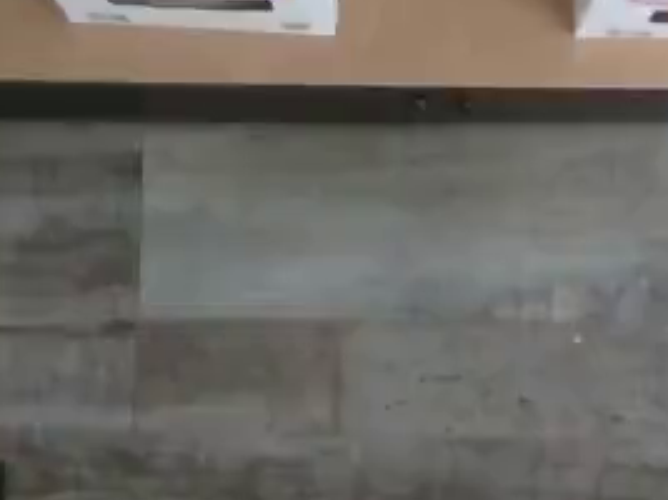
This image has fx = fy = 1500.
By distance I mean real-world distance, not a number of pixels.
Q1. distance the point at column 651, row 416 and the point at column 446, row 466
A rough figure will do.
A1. That's roughly 9 cm.

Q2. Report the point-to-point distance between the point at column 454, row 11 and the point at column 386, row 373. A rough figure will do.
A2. Best guess: 17 cm.

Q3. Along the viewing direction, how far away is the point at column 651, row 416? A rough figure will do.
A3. Around 70 cm.

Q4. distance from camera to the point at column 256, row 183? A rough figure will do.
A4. Depth: 73 cm.

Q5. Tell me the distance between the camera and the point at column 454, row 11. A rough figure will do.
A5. Maybe 66 cm.

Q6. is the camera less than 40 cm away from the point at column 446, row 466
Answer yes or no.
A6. no

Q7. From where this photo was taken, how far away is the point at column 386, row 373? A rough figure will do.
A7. Somewhere near 71 cm.

